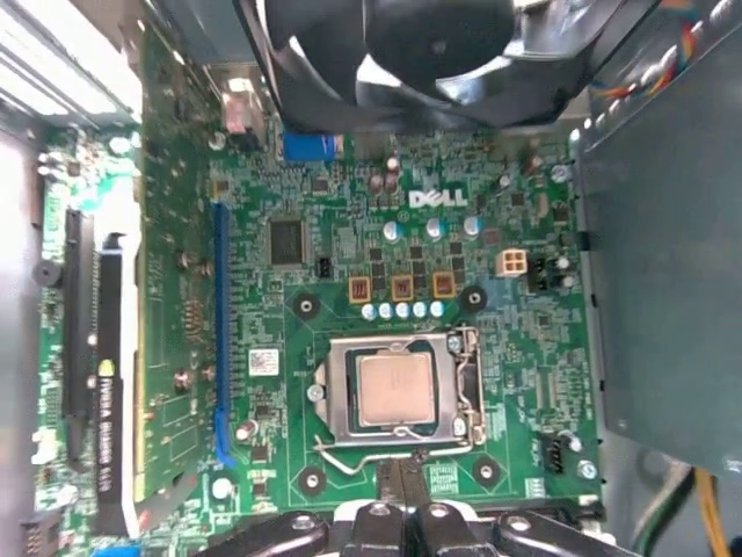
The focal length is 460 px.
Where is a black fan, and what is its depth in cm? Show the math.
Location: (349, 64)
Edge pixels: (261, 66), (599, 66)
Apparent size = 599 - 261 = 338 px
Physical size ≈ 9.3 cm
Depth = focal length × physical size / apparent size = 460 × 9.3 / 338 = 12.7 cm
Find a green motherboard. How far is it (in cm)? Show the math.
Location: (415, 260)
Edge pixels: (43, 298), (579, 267)
Apparent size = √((579 - 43)² + (298 - 267)²) = 537 px
Physical size ≈ 24.0 cm
Depth = focal length × physical size / apparent size = 460 × 24.0 / 537 = 20.6 cm
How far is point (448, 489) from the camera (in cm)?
19.7
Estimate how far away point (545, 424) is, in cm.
19.9
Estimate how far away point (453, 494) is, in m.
0.20
